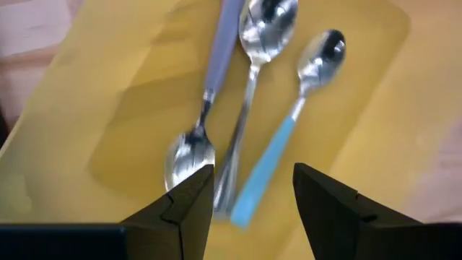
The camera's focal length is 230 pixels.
**What's the approach distance from the fingertips to the silver spoon at 191,151?**
~49mm

**Relative to where the hand is now, is the silver spoon at 191,151 left or right?**
Left

